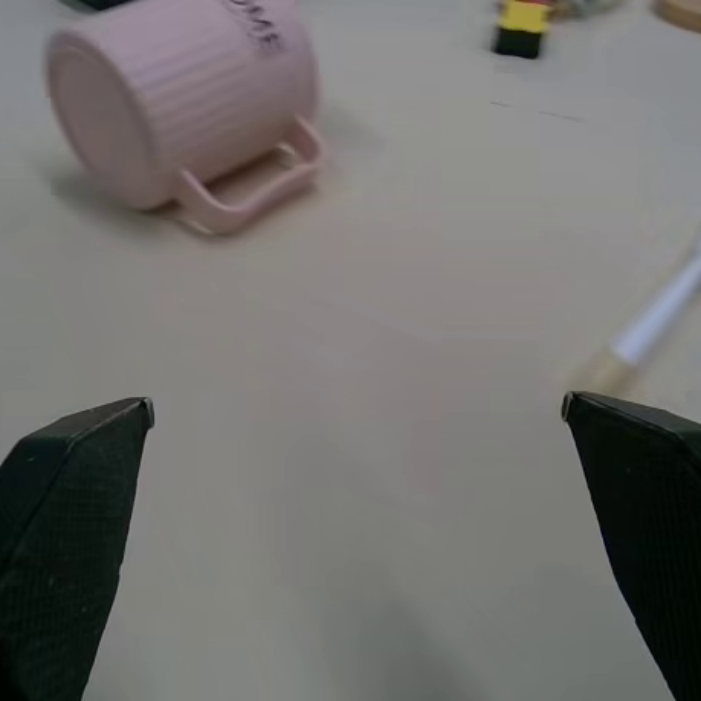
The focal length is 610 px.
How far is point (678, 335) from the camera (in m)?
0.228
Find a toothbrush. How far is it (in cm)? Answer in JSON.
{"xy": [681, 293], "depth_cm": 24.3}
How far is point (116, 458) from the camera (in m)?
0.086
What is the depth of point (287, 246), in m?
0.265
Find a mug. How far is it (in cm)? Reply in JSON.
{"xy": [184, 100], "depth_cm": 23.0}
